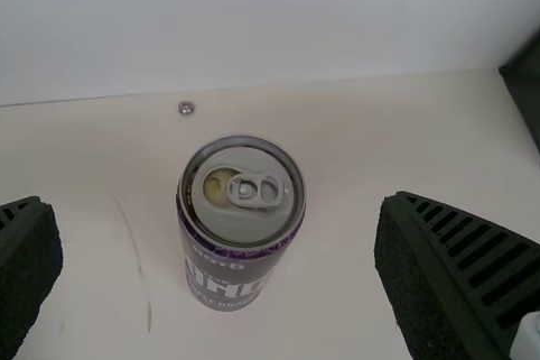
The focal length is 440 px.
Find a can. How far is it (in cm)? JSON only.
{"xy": [242, 187], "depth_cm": 18.4}
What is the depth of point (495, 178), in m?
0.375
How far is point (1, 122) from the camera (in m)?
0.352
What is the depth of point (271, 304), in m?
0.312
